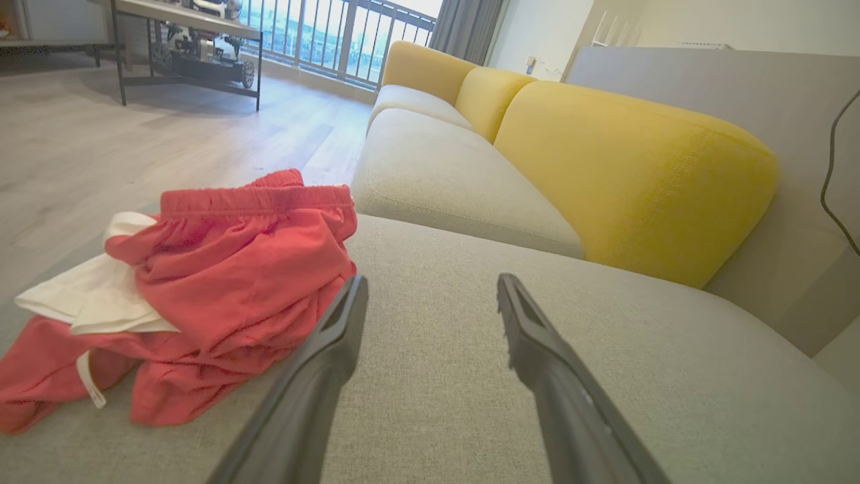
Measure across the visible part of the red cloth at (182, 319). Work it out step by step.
Physical span ≈ 12.1 cm
Edge pixels: (114, 237), (237, 385)
Apparent span = √((237 - 114)² + (385 - 237)²) = 192 px
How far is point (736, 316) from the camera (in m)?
0.573
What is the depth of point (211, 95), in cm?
210.7
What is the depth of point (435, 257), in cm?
42.1
